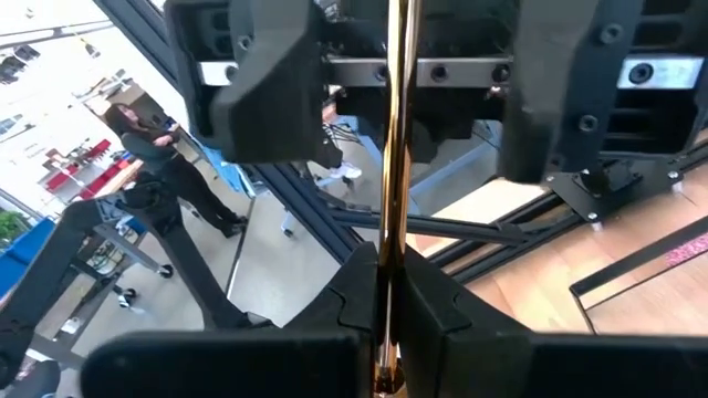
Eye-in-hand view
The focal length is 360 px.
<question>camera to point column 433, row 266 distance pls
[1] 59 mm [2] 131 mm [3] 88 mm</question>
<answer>3</answer>
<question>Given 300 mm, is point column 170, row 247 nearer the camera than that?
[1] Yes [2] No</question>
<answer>2</answer>
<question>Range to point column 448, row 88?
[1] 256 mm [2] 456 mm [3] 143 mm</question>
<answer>3</answer>
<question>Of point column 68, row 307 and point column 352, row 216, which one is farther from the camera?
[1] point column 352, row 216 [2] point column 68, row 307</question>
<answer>2</answer>
